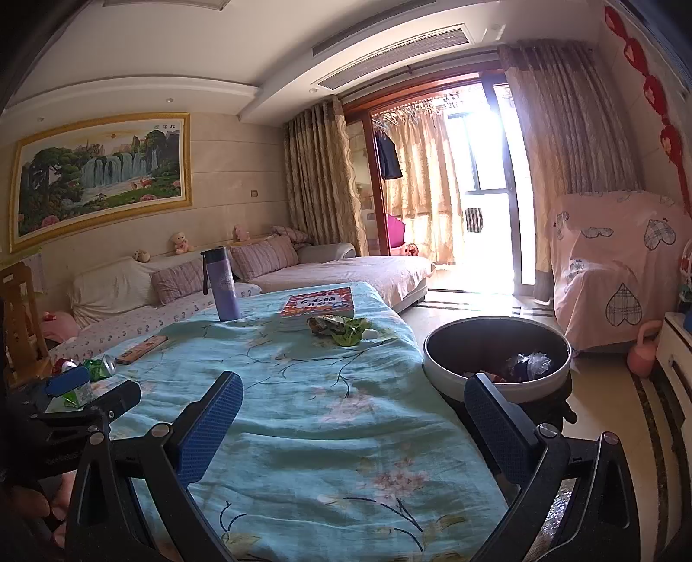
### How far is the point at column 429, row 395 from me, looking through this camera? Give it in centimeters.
Roughly 26.2 centimeters.

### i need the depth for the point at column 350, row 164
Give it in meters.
Depth: 2.531 meters.

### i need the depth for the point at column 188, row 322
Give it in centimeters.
About 61.4 centimeters.

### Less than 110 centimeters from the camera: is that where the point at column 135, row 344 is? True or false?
True

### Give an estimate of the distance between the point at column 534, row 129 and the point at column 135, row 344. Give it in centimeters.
roughly 257.6 centimeters

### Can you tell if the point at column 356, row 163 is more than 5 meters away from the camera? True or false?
False

